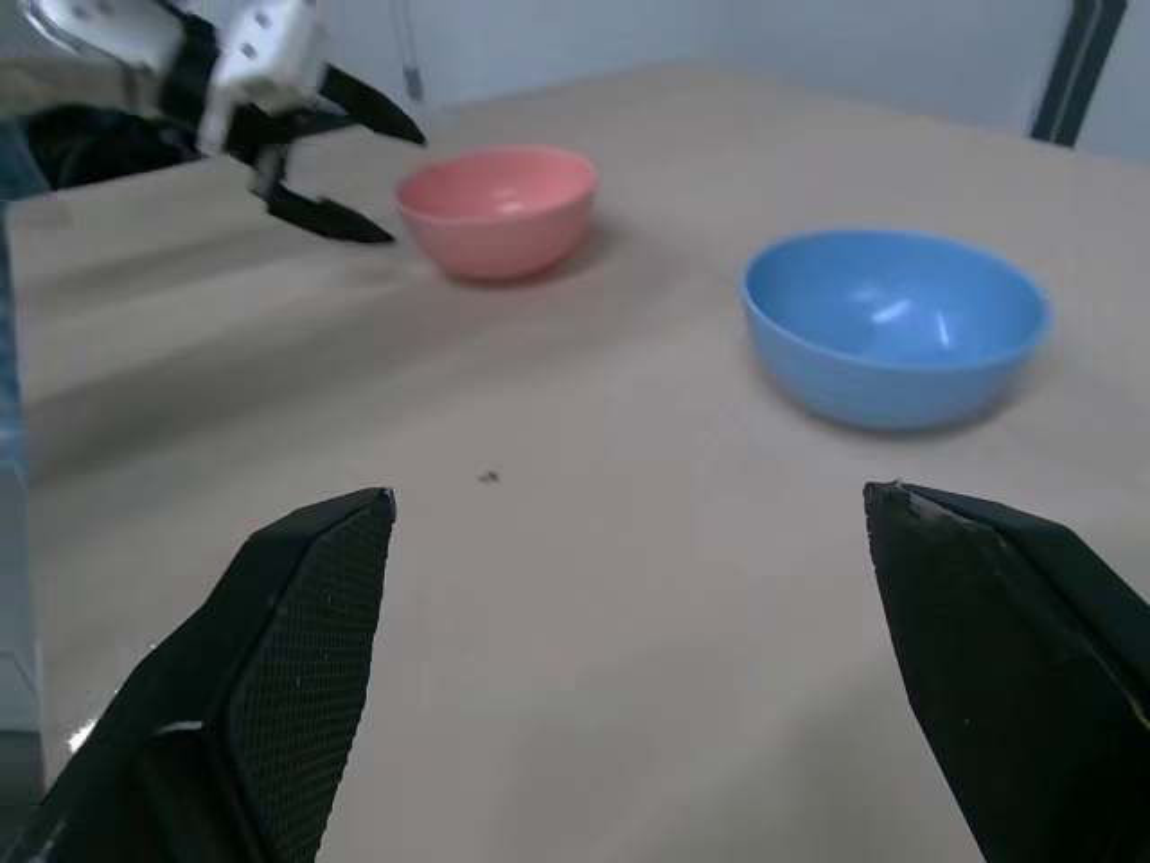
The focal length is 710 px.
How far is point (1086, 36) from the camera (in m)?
0.75
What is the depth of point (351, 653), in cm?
8.3
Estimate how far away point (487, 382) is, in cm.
36.9
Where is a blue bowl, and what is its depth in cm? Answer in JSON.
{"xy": [895, 326], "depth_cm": 35.9}
